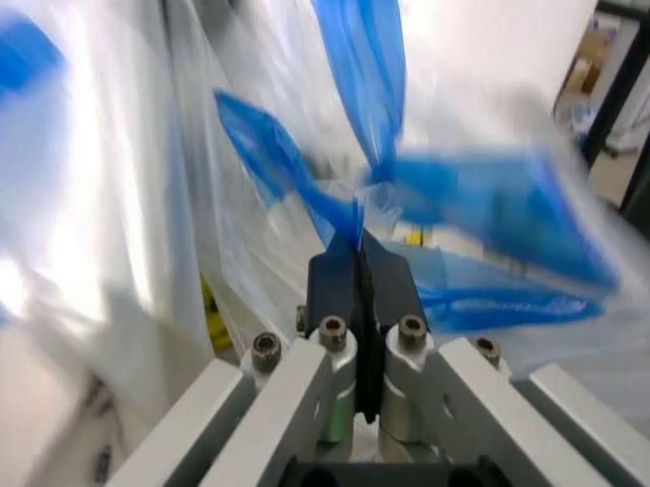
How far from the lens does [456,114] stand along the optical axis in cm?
37.2

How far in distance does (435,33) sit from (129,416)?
34.7 centimetres

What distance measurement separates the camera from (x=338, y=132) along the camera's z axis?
0.25 m

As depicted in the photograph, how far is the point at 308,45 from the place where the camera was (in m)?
0.24

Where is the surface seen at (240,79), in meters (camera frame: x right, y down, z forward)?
(-0.052, -0.078, 0.207)

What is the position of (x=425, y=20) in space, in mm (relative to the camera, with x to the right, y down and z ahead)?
(91, -151, 296)

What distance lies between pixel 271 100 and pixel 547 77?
417mm

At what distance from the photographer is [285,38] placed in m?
0.22

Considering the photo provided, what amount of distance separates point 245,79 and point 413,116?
0.638ft

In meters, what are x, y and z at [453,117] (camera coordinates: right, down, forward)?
(0.147, -0.108, 0.372)

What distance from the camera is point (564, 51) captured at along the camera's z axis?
1.436ft

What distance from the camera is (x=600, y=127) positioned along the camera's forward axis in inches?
39.28

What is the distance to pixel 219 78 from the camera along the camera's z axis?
203 millimetres

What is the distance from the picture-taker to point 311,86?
0.23 metres

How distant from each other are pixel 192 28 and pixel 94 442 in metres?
0.25

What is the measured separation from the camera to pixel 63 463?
0.824ft

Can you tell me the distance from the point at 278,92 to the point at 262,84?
1.1 cm

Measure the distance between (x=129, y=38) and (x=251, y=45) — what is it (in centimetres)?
8.5
